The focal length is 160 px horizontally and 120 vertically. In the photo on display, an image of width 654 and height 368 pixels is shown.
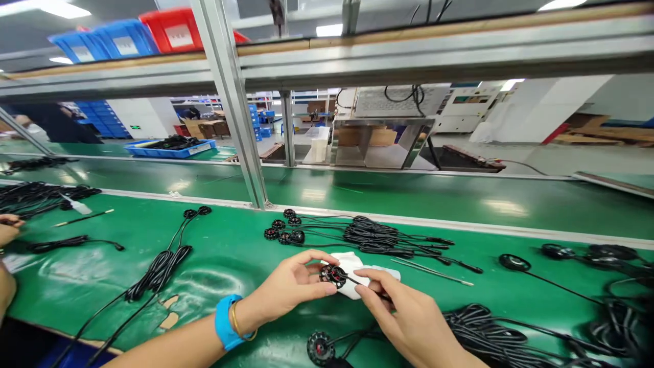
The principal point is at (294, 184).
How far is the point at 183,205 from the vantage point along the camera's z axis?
1.973 feet

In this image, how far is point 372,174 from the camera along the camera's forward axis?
0.790 m

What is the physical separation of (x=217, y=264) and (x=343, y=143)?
124.7 cm

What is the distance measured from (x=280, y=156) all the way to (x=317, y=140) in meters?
0.583

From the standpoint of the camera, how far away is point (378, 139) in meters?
1.229

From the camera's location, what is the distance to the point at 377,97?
680 millimetres

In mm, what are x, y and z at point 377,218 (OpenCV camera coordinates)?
(244, 133, 471)

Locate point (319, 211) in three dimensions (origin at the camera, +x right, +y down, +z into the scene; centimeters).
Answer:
(8.2, 12.0, 52.7)

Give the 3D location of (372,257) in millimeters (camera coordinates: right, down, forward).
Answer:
(175, 218, 361)

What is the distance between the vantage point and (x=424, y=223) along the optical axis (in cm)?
44.7

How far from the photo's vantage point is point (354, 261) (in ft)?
1.120

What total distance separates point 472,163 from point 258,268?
1.393 metres

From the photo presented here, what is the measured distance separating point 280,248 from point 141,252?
1.149 ft

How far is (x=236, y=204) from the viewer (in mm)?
579

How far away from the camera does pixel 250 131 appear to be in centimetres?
37.8

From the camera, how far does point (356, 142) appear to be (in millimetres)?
1267
